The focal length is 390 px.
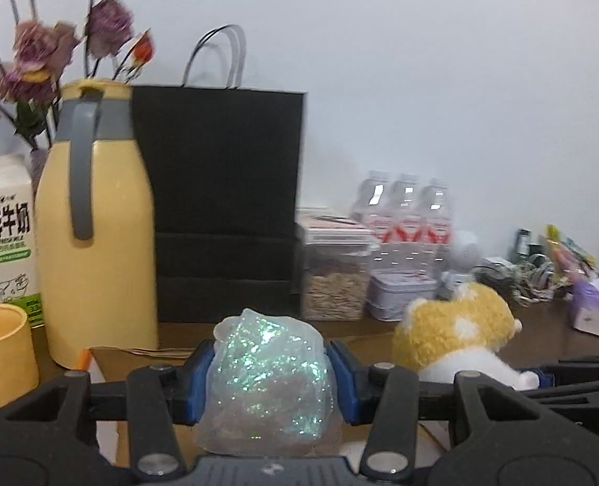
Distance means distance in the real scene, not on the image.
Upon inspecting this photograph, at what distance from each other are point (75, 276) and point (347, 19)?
58.4 cm

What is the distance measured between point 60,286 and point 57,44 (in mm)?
268

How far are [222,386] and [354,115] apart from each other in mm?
605

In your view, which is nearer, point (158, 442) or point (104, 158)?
point (158, 442)

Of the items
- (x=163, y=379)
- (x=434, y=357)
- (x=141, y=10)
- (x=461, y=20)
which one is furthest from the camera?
(x=461, y=20)

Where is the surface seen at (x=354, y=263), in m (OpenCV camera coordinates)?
(0.080, 0.030, 0.568)

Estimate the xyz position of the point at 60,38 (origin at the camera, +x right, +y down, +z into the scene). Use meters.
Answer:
(-0.260, -0.231, 0.331)

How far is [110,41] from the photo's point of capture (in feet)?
1.198

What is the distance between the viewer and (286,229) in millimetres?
540

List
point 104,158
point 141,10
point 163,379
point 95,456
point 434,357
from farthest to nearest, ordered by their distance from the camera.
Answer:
point 141,10
point 104,158
point 434,357
point 163,379
point 95,456

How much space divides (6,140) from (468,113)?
850 mm

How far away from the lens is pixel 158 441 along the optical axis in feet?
0.209

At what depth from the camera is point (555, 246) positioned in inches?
31.28

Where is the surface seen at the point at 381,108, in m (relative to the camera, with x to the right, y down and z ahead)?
(0.147, -0.238, 0.658)

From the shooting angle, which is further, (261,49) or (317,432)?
(261,49)

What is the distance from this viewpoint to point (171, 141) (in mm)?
489

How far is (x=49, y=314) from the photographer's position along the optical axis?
1.185 feet

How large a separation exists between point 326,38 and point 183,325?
0.515 m

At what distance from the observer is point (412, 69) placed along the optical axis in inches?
25.73

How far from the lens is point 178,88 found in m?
0.475

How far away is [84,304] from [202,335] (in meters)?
0.188

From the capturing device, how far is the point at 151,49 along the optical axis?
355 millimetres

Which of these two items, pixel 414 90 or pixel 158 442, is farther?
pixel 414 90
